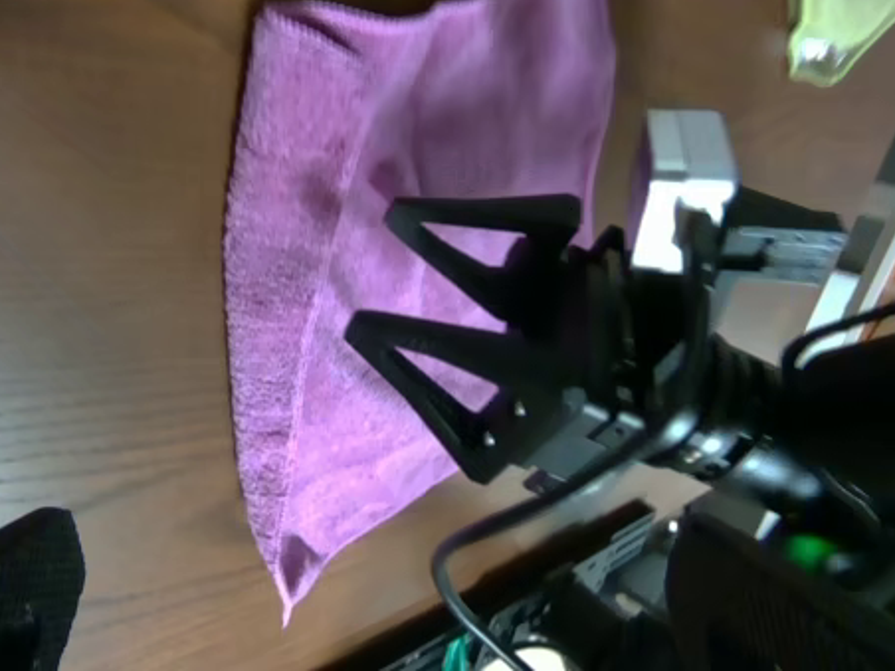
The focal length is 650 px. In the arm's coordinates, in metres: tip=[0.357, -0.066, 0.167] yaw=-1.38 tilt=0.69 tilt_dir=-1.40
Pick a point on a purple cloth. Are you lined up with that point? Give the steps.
Purple cloth: at (444, 103)
Spot straight below the gripper: (30, 228)
Error right in the image ≈ 0.192 m
Error up in the image ≈ 0.024 m
Image right, in the arm's axes = (cos(yaw), sin(yaw)) = (cos(-1.38), sin(-1.38)) = (0.190, -0.982)
Image up, in the arm's axes = (-sin(yaw), cos(yaw)) = (0.982, 0.190)
Move = error right · image right + error up · image up = 0.192 · (0.190, -0.982) + 0.024 · (0.982, 0.190) = (0.060, -0.184) m
New position = tip + move = (0.357, -0.066) + (0.060, -0.184) = (0.417, -0.250) m
Length of the move = √(0.060² + (-0.184)²) = 0.194 m
Lined up (within 0.02 m)? 0.194 ≥ 0.02, so no
